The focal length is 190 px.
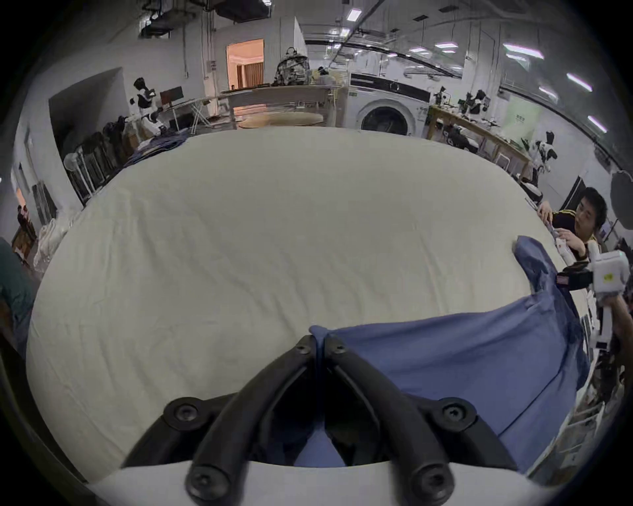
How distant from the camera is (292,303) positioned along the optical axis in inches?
7.47

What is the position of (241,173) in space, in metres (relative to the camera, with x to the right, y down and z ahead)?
(-0.161, -0.171, 0.359)

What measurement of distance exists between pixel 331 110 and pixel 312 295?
145.4 centimetres

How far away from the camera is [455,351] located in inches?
5.50

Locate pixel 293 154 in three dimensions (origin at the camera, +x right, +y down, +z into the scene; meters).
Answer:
(-0.058, -0.251, 0.432)

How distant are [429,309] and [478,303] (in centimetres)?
9.2

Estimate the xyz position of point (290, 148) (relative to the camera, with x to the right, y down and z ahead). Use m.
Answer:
(-0.070, -0.289, 0.462)

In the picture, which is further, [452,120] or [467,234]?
[452,120]

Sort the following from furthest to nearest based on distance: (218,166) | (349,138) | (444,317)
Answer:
(349,138) > (218,166) > (444,317)

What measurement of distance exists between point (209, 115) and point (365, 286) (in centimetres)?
589.1

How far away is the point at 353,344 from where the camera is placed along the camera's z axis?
0.147 m

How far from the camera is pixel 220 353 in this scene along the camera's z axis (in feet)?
0.487

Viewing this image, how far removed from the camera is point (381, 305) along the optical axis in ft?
0.633

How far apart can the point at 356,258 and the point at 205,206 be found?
0.262m

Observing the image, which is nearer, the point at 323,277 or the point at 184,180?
the point at 323,277

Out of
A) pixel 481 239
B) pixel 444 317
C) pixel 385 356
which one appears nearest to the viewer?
pixel 385 356

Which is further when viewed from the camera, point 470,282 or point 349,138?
point 349,138

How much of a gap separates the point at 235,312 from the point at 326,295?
0.323 feet

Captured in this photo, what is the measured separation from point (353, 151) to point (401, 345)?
0.497 meters

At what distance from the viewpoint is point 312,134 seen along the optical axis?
57.4cm

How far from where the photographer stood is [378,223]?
0.277m

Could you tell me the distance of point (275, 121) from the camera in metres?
1.240

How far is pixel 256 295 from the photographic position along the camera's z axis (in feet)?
0.626
